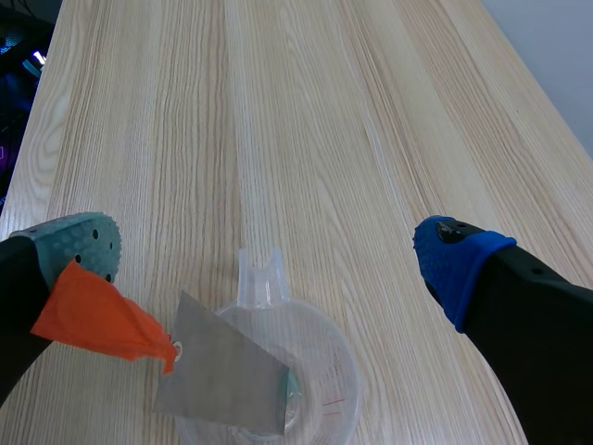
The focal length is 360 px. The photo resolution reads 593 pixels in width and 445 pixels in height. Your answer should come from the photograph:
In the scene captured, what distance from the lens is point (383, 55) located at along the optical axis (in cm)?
46.3

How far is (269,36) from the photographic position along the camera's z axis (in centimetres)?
45.8

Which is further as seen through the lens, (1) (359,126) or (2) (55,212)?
(1) (359,126)

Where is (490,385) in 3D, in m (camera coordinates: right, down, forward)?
(0.145, 0.127, 0.277)

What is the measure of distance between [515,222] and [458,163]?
0.08 m

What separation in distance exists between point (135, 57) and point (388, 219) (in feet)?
1.12

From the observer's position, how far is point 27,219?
306 millimetres

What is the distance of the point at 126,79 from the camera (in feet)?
1.30

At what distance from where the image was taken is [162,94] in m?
0.39

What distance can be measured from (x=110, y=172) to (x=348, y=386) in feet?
0.93

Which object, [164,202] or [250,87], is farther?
[250,87]

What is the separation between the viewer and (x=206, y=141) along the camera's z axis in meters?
0.37

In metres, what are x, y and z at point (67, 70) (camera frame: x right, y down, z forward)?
(-0.259, -0.165, 0.393)

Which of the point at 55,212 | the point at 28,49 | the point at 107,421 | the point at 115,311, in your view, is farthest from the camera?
the point at 28,49

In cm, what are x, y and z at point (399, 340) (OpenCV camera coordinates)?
(7.7, 9.5, 28.7)

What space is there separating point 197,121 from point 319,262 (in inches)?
7.75

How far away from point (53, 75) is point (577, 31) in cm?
71.9

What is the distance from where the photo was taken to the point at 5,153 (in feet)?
2.92

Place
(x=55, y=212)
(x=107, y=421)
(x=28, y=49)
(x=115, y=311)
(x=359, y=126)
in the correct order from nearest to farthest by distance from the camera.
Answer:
(x=115, y=311) → (x=107, y=421) → (x=55, y=212) → (x=359, y=126) → (x=28, y=49)

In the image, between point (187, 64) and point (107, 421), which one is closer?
point (107, 421)

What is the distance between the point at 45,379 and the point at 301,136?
29.8cm

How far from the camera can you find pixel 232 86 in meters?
0.41

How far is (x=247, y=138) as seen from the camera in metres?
0.37
